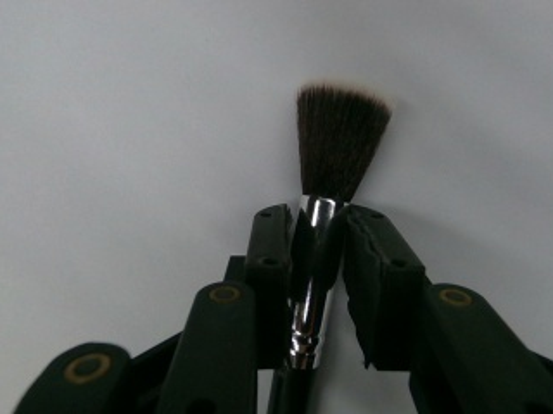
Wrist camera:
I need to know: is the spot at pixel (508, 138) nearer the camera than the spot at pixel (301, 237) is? No
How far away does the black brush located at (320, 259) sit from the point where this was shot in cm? Approx. 8.1 centimetres
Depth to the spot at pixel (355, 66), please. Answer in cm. Approx. 10.5 centimetres
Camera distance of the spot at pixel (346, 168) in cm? Approx. 7.8 centimetres
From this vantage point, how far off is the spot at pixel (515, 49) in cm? Approx. 10.3 centimetres
